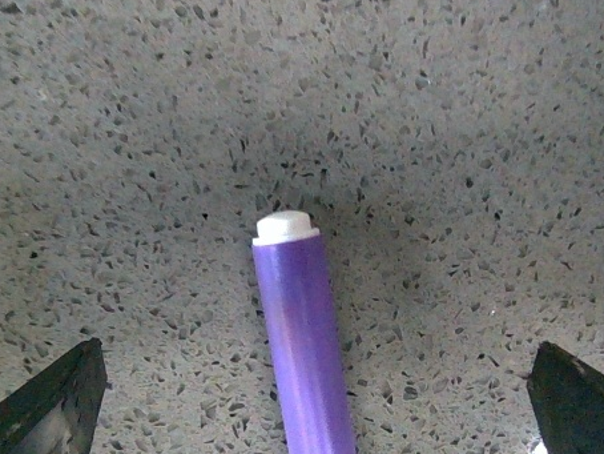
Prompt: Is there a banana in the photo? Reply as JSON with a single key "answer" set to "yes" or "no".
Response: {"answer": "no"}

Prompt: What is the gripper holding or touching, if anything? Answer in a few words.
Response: Nothing, it looks empty

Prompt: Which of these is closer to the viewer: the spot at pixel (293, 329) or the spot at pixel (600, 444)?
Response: The spot at pixel (600, 444)

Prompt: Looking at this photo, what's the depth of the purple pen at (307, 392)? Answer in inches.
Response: About 4.6 inches

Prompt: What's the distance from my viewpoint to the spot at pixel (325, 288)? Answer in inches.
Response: About 4.7 inches

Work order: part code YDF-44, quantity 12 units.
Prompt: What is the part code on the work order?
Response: The part code is YDF-44.

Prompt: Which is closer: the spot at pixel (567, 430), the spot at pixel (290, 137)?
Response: The spot at pixel (567, 430)

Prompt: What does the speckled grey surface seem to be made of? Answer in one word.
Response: Stone

